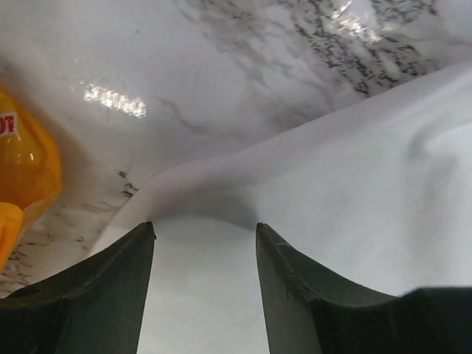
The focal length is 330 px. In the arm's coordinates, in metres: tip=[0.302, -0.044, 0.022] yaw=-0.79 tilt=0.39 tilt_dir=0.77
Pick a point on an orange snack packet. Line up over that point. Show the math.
Orange snack packet: pixel (3, 162)
Where the gripper would land: (204, 220)
Gap right in the picture ≈ -0.072 m
Gap up in the picture ≈ 0.039 m
Picture right, in the arm's axes = (cos(yaw), sin(yaw)) = (cos(-0.79), sin(-0.79)) = (0.704, -0.710)
Picture up, in the arm's axes = (-sin(yaw), cos(yaw)) = (0.710, 0.704)
Move = gap right × picture right + gap up × picture up = -0.072 × (0.704, -0.710) + 0.039 × (0.710, 0.704) = (-0.023, 0.079) m
Target = tip + move = (0.302, -0.044) + (-0.023, 0.079) = (0.279, 0.035) m
Length of the move = √((-0.023)² + 0.079²) = 0.082 m
Lined up to begin with (within 0.02 m)? 0.082 ≥ 0.02, so no
